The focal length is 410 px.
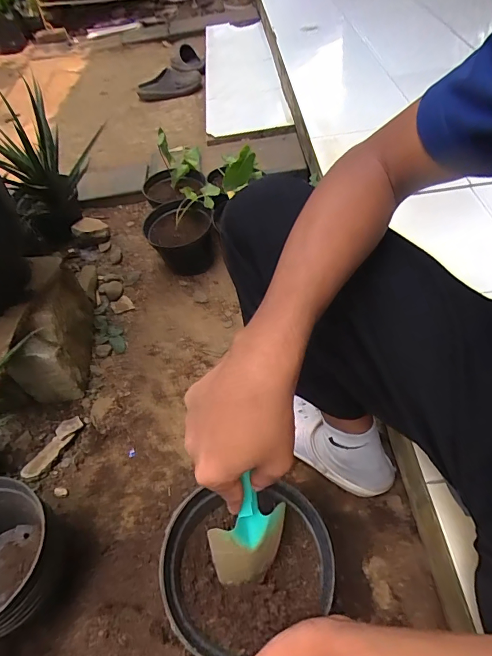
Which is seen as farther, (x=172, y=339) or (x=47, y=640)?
(x=172, y=339)

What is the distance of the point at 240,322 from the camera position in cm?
97.6

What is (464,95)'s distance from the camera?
27.9cm

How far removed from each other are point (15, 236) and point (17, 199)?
28.1 centimetres

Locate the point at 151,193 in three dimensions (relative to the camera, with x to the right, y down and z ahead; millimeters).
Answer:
(-247, -352, 1066)

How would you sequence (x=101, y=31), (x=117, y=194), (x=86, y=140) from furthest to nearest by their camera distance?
1. (x=101, y=31)
2. (x=86, y=140)
3. (x=117, y=194)

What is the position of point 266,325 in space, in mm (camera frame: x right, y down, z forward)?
(15, -1, 292)

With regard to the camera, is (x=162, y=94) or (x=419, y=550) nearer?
(x=419, y=550)

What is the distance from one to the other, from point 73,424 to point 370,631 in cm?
63.5

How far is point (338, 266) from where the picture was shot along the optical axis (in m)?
0.316

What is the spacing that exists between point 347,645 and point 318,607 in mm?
77

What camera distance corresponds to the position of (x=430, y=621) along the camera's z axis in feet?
1.924

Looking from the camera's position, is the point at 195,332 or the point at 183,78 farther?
the point at 183,78

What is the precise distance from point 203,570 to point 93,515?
12.93 inches

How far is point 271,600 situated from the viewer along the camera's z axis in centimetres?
42.2

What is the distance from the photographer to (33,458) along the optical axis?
0.755 metres

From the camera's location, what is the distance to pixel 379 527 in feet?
2.188

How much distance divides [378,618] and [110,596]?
39.4cm

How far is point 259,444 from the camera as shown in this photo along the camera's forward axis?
0.914ft

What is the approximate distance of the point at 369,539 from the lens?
65.7 cm

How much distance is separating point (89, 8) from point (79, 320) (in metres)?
1.404

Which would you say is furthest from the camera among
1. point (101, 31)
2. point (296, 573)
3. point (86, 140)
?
point (101, 31)

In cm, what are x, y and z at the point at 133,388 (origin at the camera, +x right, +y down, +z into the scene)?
(-23.8, 12.8, 86.0)
